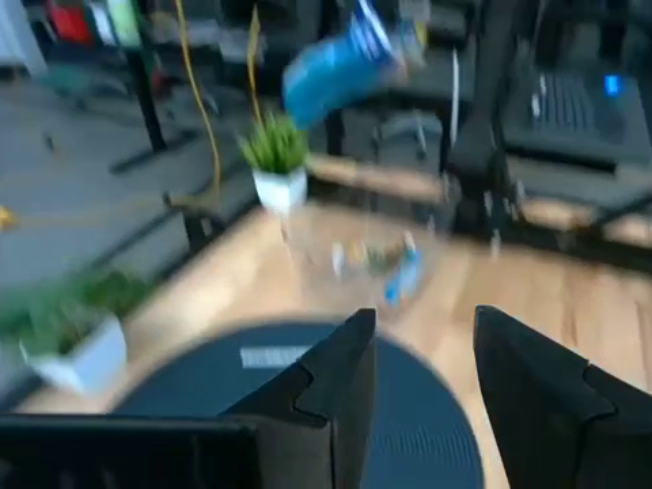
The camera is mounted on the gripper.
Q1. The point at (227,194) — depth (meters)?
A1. 2.747

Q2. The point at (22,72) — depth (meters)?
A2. 4.836

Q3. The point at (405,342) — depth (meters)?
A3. 0.537

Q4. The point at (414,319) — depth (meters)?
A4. 0.570

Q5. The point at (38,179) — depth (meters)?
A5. 2.994

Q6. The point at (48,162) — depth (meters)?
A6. 3.217

